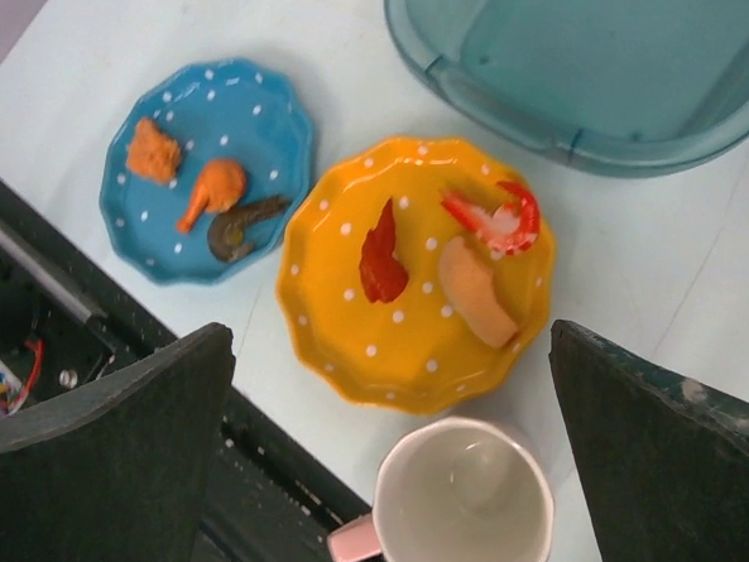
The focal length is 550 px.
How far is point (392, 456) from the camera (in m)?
0.259
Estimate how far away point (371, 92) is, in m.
0.438
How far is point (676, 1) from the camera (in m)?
0.388
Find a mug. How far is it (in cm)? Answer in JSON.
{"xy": [464, 504], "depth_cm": 33.8}
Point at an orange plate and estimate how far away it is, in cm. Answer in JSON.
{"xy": [397, 352], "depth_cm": 37.6}
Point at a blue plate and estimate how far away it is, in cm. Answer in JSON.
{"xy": [225, 109], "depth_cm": 46.3}
